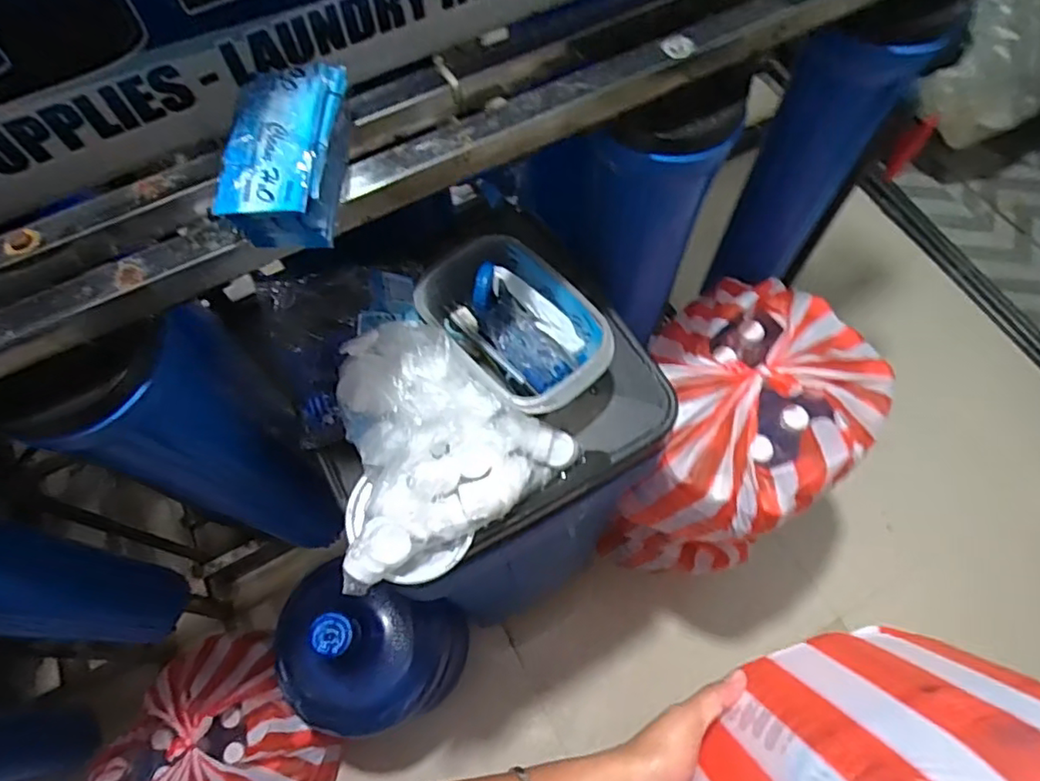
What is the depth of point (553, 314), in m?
0.532
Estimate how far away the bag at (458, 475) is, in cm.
52.3
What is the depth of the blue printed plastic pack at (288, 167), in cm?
36.6
